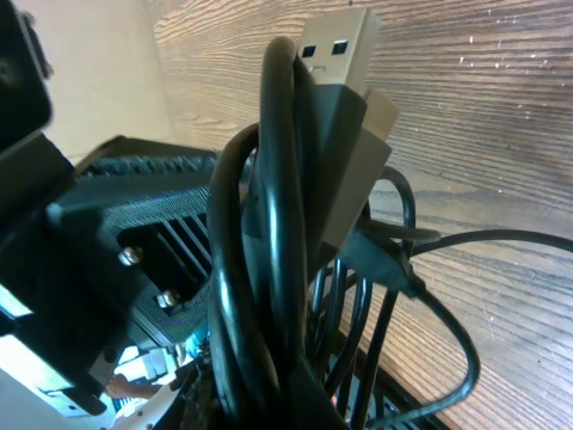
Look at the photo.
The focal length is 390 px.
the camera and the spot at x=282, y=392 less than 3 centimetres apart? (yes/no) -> No
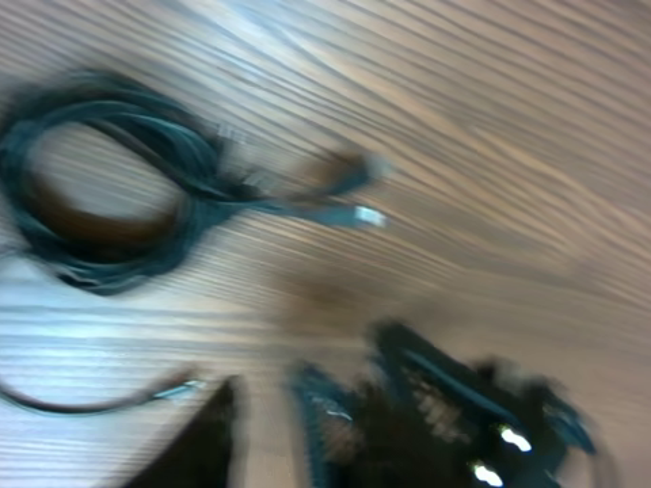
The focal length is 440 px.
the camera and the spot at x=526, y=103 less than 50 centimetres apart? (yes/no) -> Yes
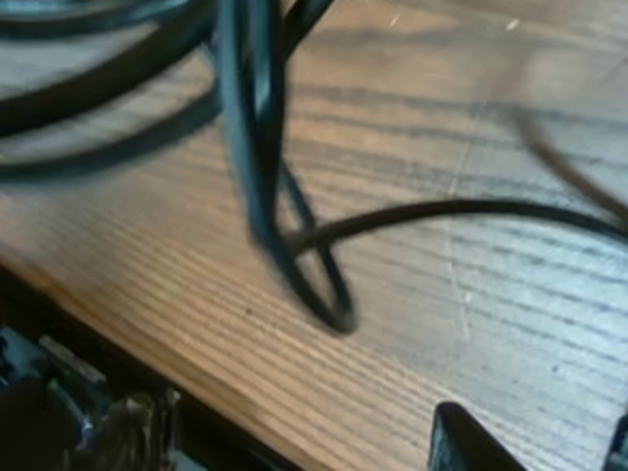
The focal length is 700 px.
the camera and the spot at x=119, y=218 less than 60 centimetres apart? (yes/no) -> Yes
